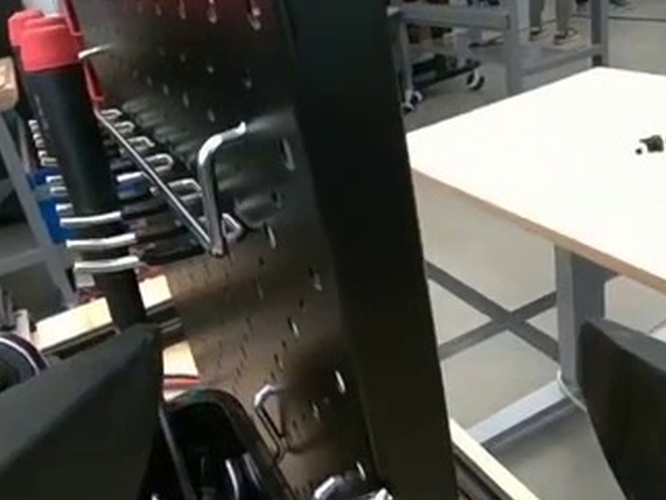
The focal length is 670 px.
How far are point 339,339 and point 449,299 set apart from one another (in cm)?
227.6

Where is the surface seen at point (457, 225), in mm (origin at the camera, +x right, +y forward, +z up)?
(520, 2836, 106)

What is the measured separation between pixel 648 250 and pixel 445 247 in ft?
5.579

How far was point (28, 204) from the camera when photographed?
2.409 m

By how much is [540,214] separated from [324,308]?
3.428 feet

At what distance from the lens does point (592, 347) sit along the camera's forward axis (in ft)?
0.344

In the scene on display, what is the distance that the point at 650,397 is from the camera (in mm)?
89

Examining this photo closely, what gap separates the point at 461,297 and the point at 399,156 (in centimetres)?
228.5

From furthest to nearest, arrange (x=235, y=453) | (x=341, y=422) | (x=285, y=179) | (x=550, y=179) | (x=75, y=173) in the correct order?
(x=550, y=179) > (x=235, y=453) > (x=75, y=173) > (x=341, y=422) > (x=285, y=179)

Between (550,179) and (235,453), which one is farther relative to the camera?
(550,179)

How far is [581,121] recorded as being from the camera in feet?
4.801

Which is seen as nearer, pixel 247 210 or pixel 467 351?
pixel 247 210

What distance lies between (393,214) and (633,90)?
1652 millimetres

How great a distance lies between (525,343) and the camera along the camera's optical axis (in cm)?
207.4

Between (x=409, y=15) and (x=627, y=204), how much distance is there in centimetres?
327.5

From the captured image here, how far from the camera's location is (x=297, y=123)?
11.4 centimetres

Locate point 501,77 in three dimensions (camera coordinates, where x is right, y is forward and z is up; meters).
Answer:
(1.122, 4.498, 1.157)

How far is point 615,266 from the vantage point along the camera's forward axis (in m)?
0.981

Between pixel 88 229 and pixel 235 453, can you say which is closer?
pixel 88 229

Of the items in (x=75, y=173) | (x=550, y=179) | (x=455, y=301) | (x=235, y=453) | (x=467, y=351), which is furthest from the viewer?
(x=455, y=301)

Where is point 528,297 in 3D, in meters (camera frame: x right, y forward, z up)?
(0.654, 2.283, -0.159)

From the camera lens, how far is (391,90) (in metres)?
0.115

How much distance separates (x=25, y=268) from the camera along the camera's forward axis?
8.762 ft
